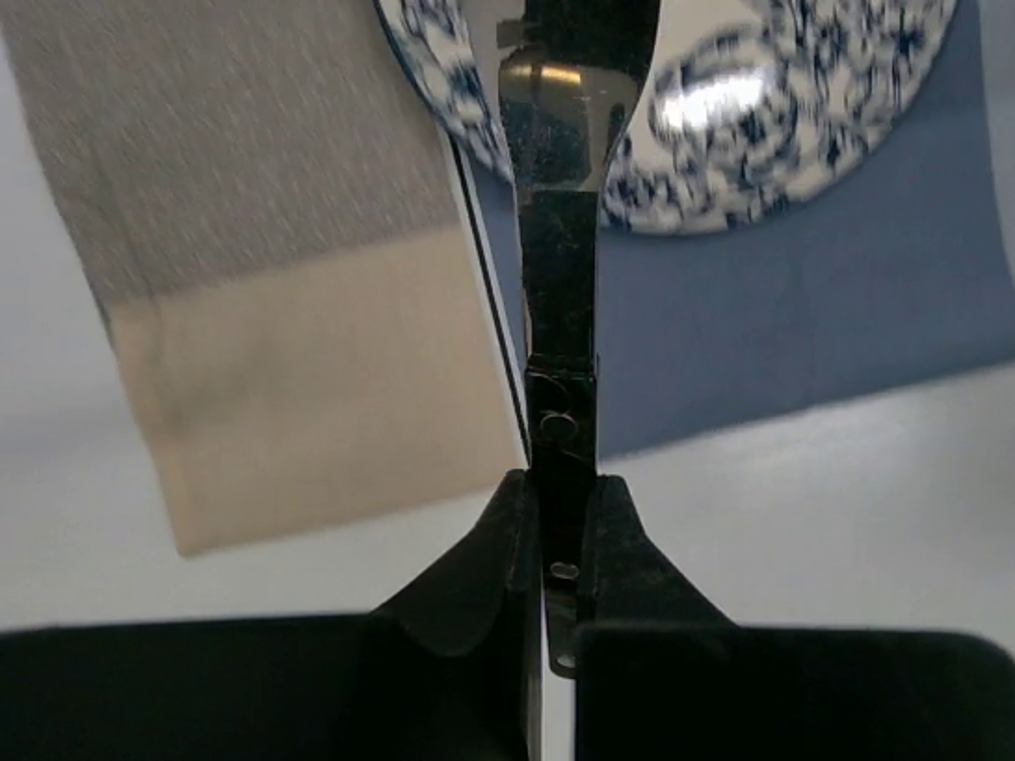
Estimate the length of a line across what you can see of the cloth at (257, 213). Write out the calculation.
Physical size ~ 14.0 cm
Edge pixels: (84, 265), (442, 159)
Size in the image = sqrt((442 - 84)**2 + (265 - 159)**2) = 373 px
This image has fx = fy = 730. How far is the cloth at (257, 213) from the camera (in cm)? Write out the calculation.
Distance from the camera = focal length * physical size / size in the image = 730 * 14.0 / 373 = 27.4 cm
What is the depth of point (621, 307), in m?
0.290
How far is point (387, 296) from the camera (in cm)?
28.2
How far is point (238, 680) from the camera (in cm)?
3.2
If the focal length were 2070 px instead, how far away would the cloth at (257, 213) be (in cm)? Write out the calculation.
Distance from the camera = focal length * physical size / size in the image = 2070 * 14.0 / 373 = 77.7 cm
